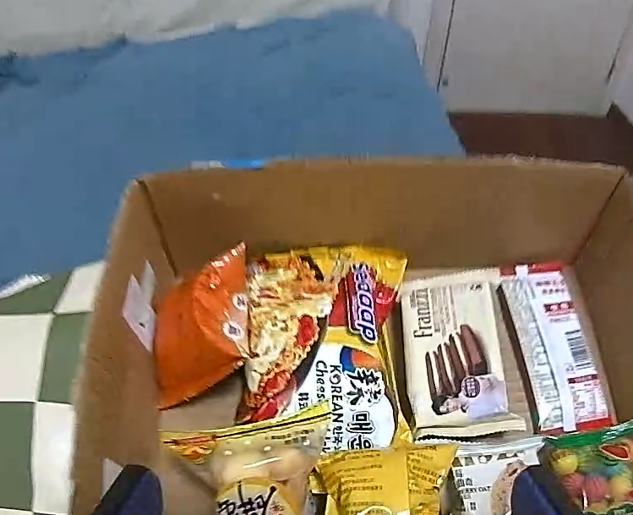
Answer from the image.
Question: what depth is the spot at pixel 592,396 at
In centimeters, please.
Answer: 31.3 centimeters

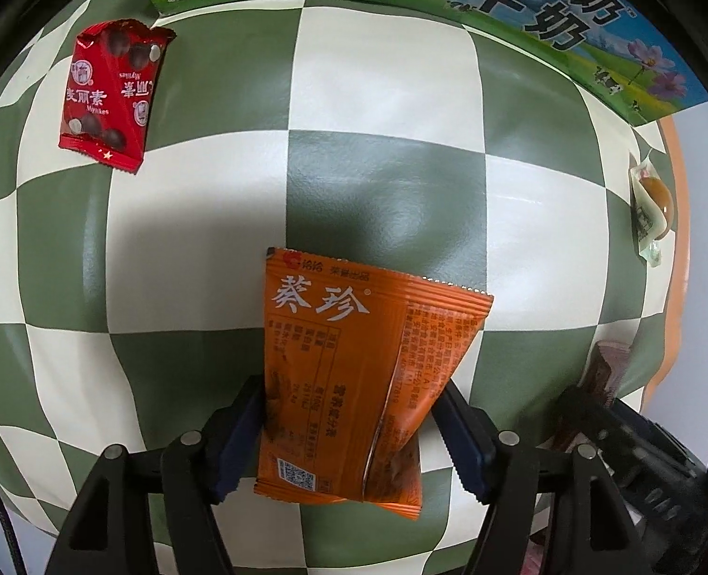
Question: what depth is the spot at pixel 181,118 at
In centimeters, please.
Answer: 8.9 centimeters

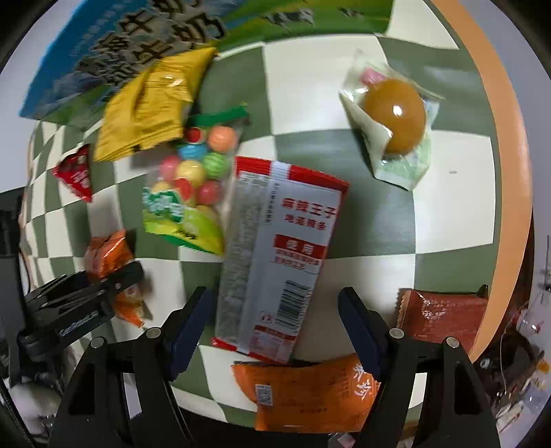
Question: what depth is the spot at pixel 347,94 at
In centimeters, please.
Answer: 9.6 centimeters

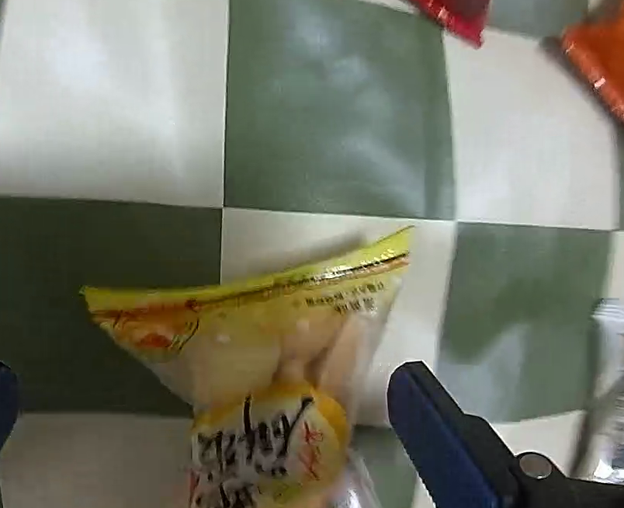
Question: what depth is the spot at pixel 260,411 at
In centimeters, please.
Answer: 11.8 centimeters

